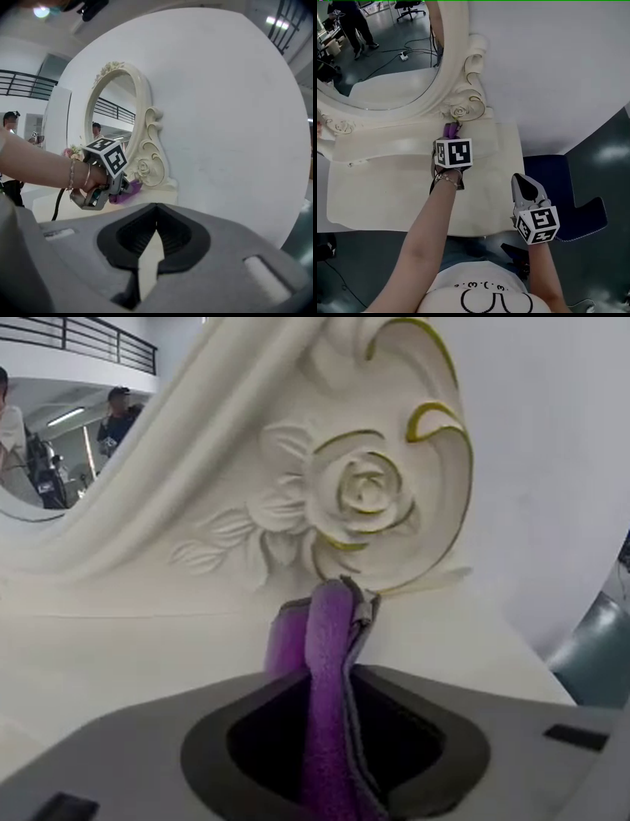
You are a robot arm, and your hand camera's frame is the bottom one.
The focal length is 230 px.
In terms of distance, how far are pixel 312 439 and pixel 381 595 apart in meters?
0.128

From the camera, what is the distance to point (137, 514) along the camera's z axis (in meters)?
0.111

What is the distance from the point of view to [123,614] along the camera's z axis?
16.2 centimetres

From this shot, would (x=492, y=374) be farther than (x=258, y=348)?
Yes

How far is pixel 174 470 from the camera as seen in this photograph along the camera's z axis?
102mm

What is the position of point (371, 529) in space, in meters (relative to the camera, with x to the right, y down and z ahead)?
(0.031, -0.022, 0.121)

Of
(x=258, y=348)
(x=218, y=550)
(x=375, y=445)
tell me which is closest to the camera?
(x=258, y=348)

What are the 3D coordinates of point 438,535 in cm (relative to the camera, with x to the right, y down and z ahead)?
(9.2, -2.4, 15.2)

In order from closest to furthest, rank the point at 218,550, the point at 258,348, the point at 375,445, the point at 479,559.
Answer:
the point at 258,348 < the point at 375,445 < the point at 218,550 < the point at 479,559

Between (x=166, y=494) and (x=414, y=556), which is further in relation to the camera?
(x=414, y=556)

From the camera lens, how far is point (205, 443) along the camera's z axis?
0.319 ft

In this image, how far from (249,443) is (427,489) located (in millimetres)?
115

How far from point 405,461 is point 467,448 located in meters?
0.044

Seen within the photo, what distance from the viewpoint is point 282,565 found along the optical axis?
6.12 inches

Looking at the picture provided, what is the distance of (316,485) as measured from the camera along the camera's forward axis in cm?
11.7

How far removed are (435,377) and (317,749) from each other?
0.677 ft

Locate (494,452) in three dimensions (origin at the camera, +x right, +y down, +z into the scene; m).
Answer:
(0.166, -0.106, 0.157)

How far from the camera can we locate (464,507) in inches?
5.46

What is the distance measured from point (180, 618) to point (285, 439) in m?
0.158

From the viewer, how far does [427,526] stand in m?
0.148

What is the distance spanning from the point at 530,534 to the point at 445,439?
219mm

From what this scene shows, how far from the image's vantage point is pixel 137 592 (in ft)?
0.503
